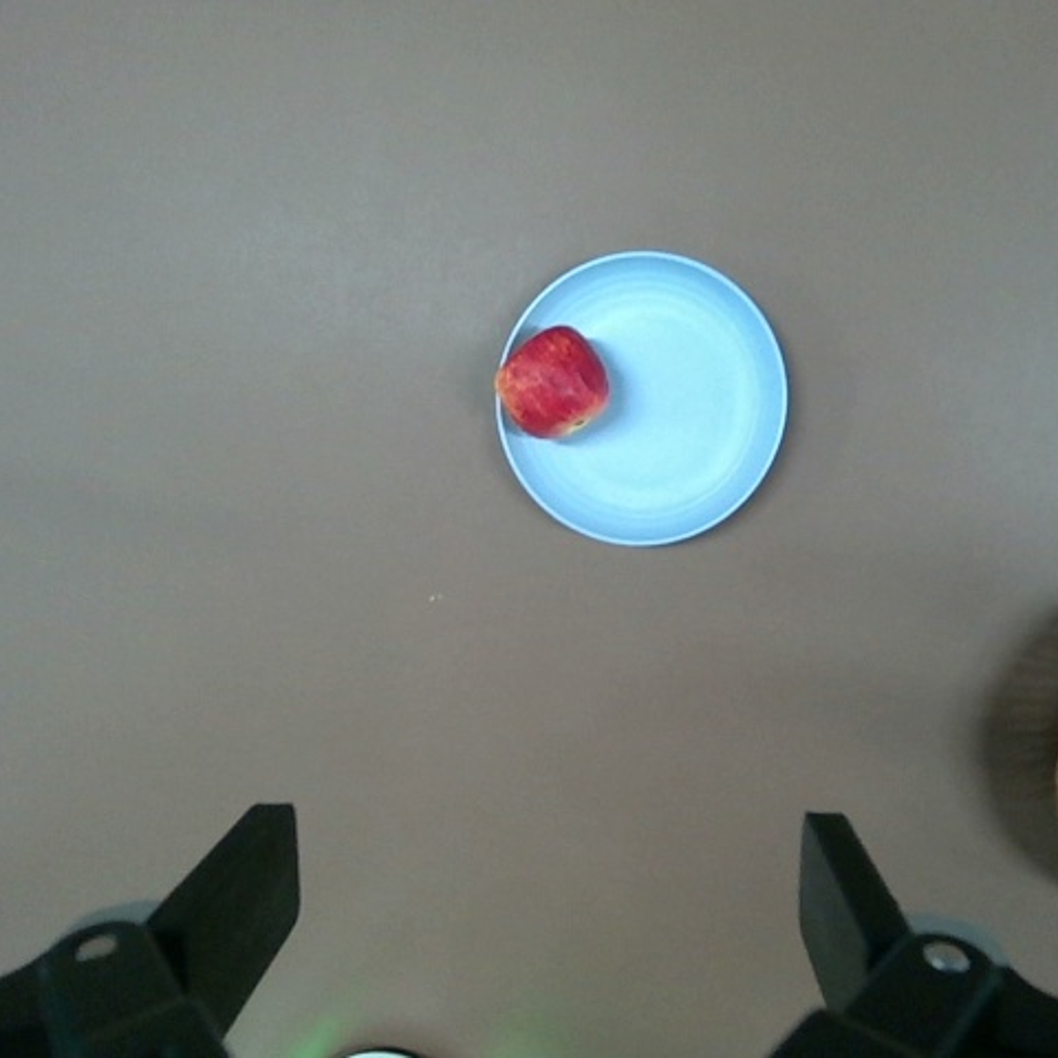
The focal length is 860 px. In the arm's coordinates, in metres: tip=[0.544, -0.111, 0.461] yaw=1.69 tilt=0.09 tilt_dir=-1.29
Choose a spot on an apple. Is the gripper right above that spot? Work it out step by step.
Apple: at (552, 380)
Going straight down, the gripper lands at: (648, 557)
Error right in the picture ≈ -0.057 m
Error up in the picture ≈ 0.124 m
Picture right, in the arm's axes = (cos(yaw), sin(yaw)) = (cos(1.69), sin(1.69)) = (-0.119, 0.993)
Picture up, in the arm's axes = (-sin(yaw), cos(yaw)) = (-0.993, -0.119)
Move = error right · picture right + error up · picture up = -0.057 · (-0.119, 0.993) + 0.124 · (-0.993, -0.119) = (-0.116, -0.071) m
Goal = tip + move = (0.544, -0.111) + (-0.116, -0.071) = (0.428, -0.182) m
Distance to move = √((-0.116)² + (-0.071)²) = 0.136 m
Lined up (within 0.02 m)? 0.136 ≥ 0.02, so no
